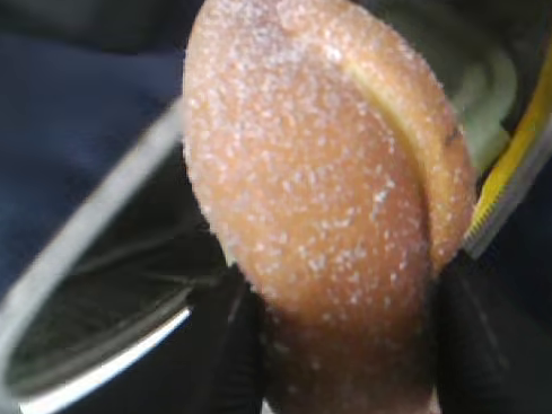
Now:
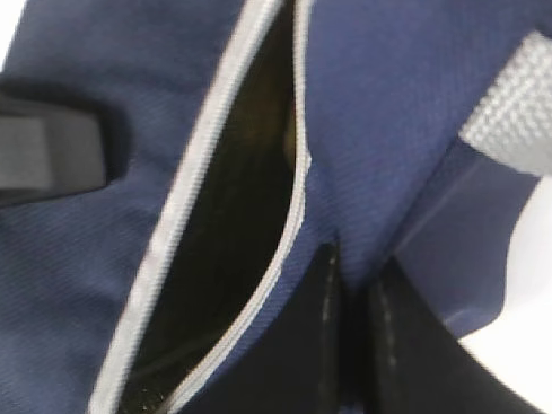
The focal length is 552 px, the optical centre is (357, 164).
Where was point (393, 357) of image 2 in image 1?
on the gripper
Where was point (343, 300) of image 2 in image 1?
on the gripper
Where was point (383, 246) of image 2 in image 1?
moved
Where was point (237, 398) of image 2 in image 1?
on the gripper
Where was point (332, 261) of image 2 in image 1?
on the gripper
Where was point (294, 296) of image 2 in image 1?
on the gripper
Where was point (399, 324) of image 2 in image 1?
on the gripper
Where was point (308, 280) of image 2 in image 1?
on the gripper
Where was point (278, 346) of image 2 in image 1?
on the gripper
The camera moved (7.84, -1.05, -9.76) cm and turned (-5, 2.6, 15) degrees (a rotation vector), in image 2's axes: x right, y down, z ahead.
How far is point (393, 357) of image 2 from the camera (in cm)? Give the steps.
In image 1: it moves with the camera, so can't triangulate
Depth by eye ≈ 7.6 cm
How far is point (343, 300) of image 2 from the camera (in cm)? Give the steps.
In image 1: it moves with the camera, so can't triangulate
Depth by eye ≈ 10.0 cm
